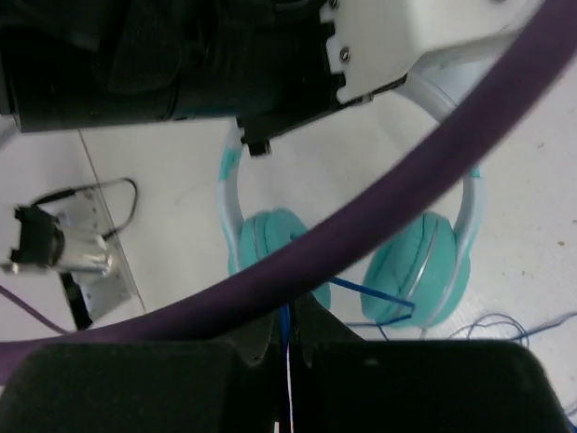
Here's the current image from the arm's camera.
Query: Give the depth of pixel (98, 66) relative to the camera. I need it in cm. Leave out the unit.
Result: 10.7
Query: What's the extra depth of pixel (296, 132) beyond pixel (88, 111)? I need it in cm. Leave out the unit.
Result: 37.9
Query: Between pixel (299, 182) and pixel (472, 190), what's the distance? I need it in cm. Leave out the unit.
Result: 27.6
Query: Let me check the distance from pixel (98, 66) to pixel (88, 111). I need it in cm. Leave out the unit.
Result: 1.6
